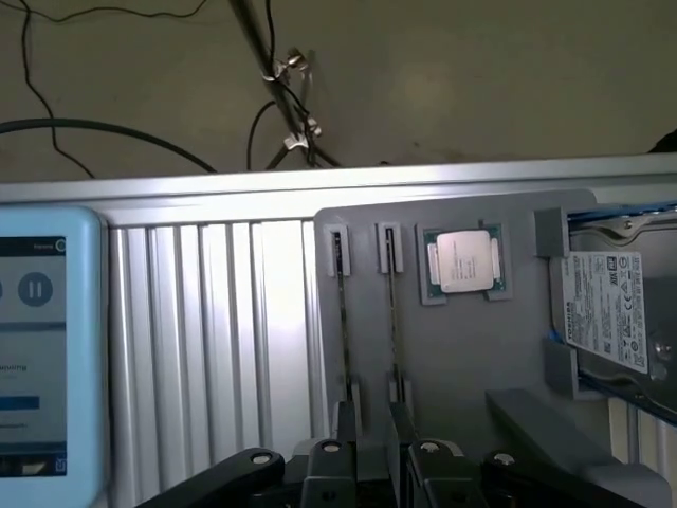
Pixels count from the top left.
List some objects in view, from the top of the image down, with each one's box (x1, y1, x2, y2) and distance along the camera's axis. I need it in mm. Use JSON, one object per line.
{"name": "metal tripod stand", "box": [230, 0, 341, 169], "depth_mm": 770}
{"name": "light blue tablet", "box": [0, 206, 108, 508], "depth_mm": 282}
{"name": "silver computer processor", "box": [433, 230, 497, 293], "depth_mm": 289}

